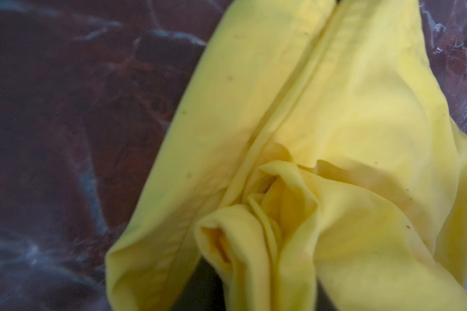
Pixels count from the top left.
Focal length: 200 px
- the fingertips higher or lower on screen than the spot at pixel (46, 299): higher
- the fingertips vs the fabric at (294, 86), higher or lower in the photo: lower
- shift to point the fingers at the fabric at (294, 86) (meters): 0.019 right, 0.067 up
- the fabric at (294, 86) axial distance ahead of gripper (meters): 0.026
